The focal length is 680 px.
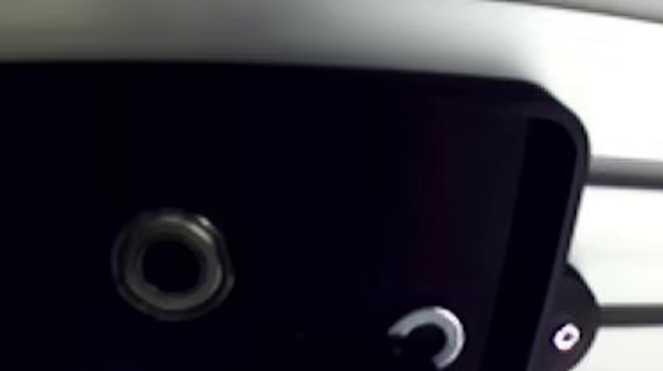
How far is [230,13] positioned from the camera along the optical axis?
0.165 metres

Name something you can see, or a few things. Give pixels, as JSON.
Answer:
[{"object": "smaller ring", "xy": [430, 338]}]

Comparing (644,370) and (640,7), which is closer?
(640,7)

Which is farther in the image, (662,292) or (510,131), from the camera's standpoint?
(662,292)

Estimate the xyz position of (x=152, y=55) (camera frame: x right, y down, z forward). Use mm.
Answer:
(-46, -34, 168)

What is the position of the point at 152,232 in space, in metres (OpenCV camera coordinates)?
(-0.046, 0.012, 0.173)

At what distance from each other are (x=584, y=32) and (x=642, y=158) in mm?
43

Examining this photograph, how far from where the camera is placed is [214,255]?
17.5 cm

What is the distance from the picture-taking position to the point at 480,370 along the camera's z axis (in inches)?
7.99

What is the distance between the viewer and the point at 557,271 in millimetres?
179

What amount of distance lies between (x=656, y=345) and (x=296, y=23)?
16.3 cm

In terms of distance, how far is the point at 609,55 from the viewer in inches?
6.81

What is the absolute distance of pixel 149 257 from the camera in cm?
17.7

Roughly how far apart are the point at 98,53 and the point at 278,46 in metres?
0.047

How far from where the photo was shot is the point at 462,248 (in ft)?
0.614

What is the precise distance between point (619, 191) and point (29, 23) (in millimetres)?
173

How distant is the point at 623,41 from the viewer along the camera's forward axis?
6.75 inches
